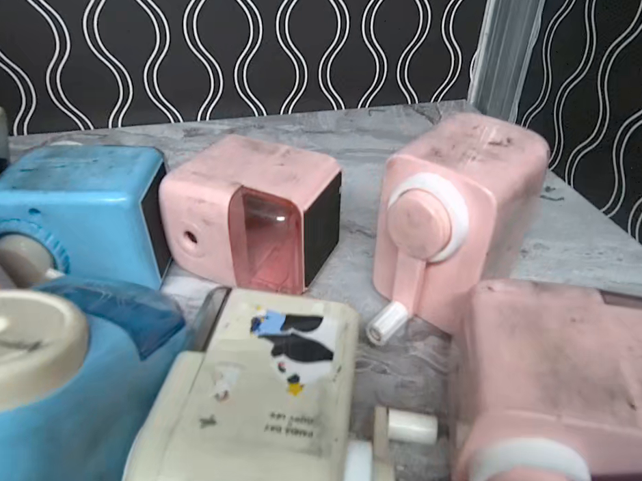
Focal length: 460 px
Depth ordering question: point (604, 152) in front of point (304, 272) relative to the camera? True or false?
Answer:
False
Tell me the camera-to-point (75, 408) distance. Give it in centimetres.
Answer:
The camera is 11.7 cm from point (75, 408).
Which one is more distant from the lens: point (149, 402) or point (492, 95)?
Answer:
Point (492, 95) is deeper.
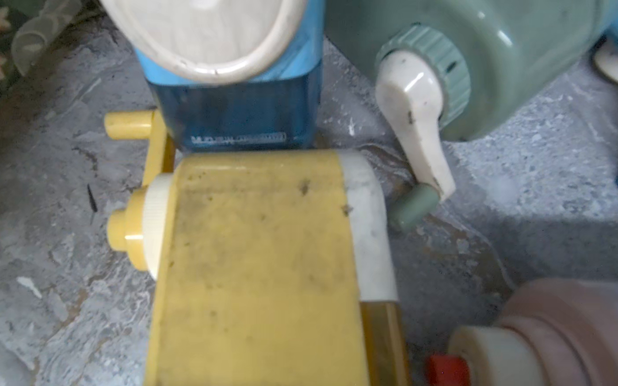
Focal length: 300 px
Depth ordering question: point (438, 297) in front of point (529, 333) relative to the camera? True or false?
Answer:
False
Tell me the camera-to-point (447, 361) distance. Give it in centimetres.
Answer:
The camera is 9.1 cm from point (447, 361).
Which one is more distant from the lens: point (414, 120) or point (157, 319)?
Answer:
Point (414, 120) is deeper.
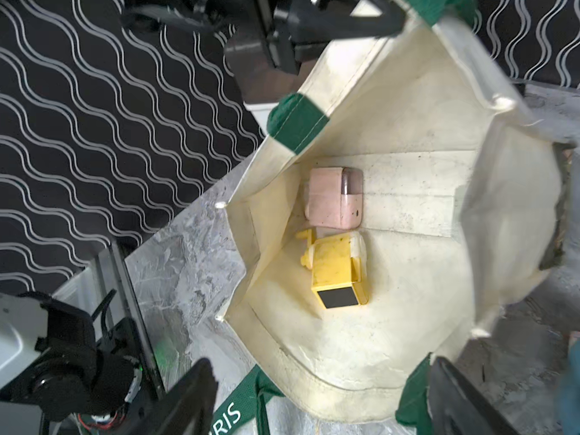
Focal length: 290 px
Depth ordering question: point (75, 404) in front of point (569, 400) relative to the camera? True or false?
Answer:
False
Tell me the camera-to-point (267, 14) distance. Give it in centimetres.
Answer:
The camera is 19.5 cm from point (267, 14).
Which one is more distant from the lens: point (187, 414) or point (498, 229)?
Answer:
Point (498, 229) is deeper.
